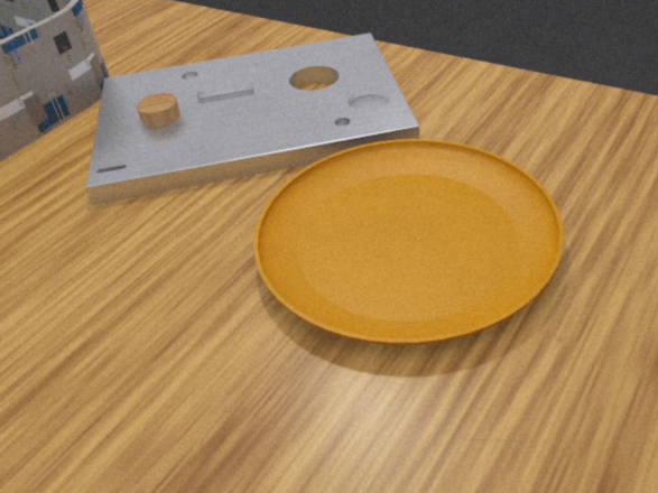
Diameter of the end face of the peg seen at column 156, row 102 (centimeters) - 2.7 centimeters
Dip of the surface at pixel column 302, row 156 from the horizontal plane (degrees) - 90°
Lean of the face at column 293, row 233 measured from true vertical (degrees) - 76°
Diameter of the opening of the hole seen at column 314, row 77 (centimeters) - 3.7 centimeters
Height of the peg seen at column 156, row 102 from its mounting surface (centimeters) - 1.1 centimeters
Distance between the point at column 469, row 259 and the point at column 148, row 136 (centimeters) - 23.6 centimeters
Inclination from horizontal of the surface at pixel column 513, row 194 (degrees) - 19°
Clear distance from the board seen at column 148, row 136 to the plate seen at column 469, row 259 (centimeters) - 0.9 centimeters
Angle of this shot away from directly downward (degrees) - 48°
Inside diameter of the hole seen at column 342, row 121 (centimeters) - 1.1 centimeters
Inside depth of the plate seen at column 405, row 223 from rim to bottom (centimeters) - 1.1 centimeters
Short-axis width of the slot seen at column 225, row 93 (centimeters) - 1.9 centimeters
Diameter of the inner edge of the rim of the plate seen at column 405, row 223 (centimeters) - 16.0 centimeters
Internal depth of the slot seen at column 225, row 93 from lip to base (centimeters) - 0.6 centimeters
